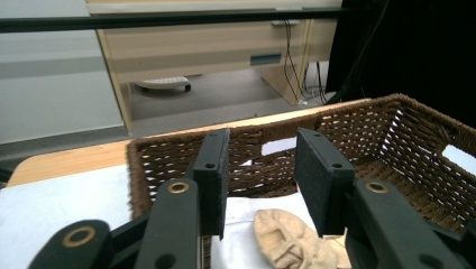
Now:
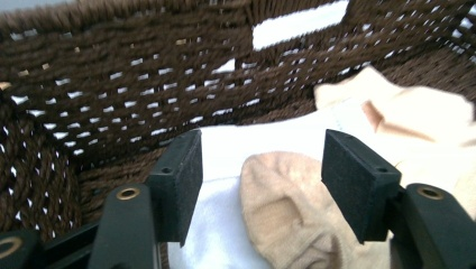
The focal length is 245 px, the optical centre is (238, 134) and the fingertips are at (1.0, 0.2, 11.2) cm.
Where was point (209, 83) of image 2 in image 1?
[237, 171]
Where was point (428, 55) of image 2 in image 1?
[367, 163]
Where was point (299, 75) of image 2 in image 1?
[286, 171]
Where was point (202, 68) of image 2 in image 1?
[235, 163]
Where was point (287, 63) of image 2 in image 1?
[280, 163]
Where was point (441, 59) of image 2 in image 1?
[375, 167]
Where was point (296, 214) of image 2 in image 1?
[282, 237]
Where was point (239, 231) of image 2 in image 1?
[252, 249]
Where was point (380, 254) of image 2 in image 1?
[329, 265]
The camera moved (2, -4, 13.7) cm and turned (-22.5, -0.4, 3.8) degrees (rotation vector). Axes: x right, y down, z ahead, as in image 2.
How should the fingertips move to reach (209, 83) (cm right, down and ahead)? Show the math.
Same point in image 1: (237, 171)
Lens distortion: small
Corrected for the turn = (237, 171) rotated by (22.5, 0.4, -3.8) degrees = (238, 73)
Parallax in x = 238 - 209 = 29 px
Pixels from centre = 238 - 238 = 0 px
Depth = (focal length * move right - pixels from centre * move ahead) / parallax = (245 * 2 - 0 * 13.7) / 29 = (490 - 0) / 29 = 490 / 29 = 16.9 cm
Right of the camera = (x - centre x) * depth / focal length = (209 - 238) * 16.9 / 245 = -2.0 cm
Down from the camera = (y - centre y) * depth / focal length = (83 - 134) * 16.9 / 245 = -3.5 cm
Offset = (right, down, depth) - fingertips = (-2.0, -3.5, 16.9) - (1.0, 0.2, 11.2) = (-3.0, -3.7, 5.7) cm
Is that point where the fingertips would close? no
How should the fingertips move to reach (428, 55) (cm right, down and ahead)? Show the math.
Same point in image 1: (367, 163)
Lens distortion: small
Corrected for the turn = (367, 163) rotated by (22.5, 0.4, -3.8) degrees = (373, 56)
Parallax in x = 373 - 428 = -55 px
Pixels from centre = 373 - 238 = 135 px
Depth = (focal length * move right - pixels from centre * move ahead) / parallax = (245 * 2 - 135 * 13.7) / (-55) = (490 - 1849.5) / (-55) = -1359.5 / (-55) = 24.7 cm
Right of the camera ~ 19.4 cm
Down from the camera ~ -8.1 cm
Offset = (right, down, depth) - fingertips = (19.4, -8.1, 24.7) - (1.0, 0.2, 11.2) = (18.4, -8.3, 13.5) cm
Is that point where the fingertips would close? no
